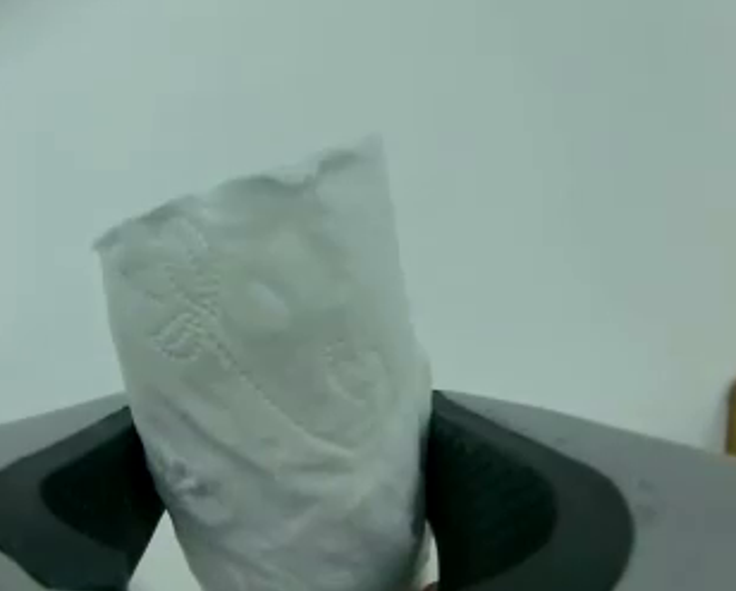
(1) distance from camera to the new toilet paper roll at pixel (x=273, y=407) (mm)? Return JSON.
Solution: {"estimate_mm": 80}
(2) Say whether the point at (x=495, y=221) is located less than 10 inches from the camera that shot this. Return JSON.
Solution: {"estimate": false}
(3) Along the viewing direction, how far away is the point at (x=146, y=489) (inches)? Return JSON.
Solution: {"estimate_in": 3.5}
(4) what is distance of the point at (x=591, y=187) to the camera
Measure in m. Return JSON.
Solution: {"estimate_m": 0.649}
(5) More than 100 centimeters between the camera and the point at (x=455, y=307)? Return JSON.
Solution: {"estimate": false}
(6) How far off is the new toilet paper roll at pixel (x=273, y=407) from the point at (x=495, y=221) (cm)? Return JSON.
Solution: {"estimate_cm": 64.9}
